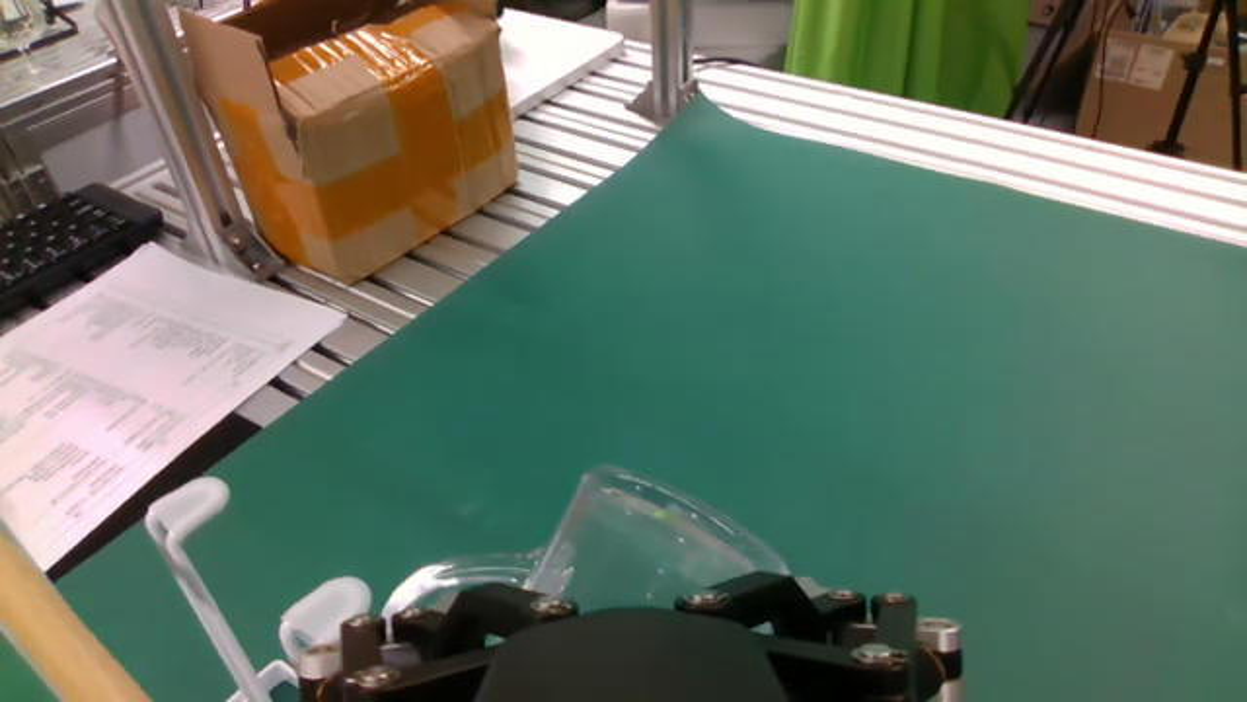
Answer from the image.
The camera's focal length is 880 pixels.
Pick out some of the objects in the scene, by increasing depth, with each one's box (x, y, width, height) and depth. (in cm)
1. wooden stick: [0, 528, 150, 174], 24.4 cm
2. green cloth: [60, 99, 1187, 603], 54.5 cm
3. white printed paper: [0, 244, 343, 325], 60.5 cm
4. cardboard box: [181, 0, 337, 283], 62.8 cm
5. black keyboard: [0, 183, 162, 131], 71.3 cm
6. green cloth: [785, 0, 246, 115], 203.2 cm
7. white printed paper: [1128, 45, 47, 45], 231.9 cm
8. cardboard box: [1076, 31, 155, 137], 236.5 cm
9. white printed paper: [1095, 39, 41, 43], 238.7 cm

